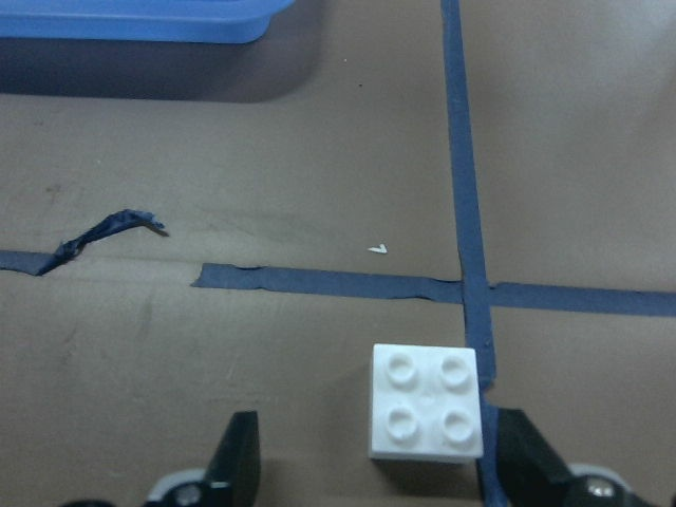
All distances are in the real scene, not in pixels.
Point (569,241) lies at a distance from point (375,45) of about 5 inches.
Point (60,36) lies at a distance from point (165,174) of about 4 inches.
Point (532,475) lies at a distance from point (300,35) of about 9 inches.
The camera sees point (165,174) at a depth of 8 inches.
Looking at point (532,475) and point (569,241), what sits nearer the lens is point (532,475).
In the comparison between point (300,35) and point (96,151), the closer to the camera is point (96,151).
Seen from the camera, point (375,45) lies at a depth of 10 inches.
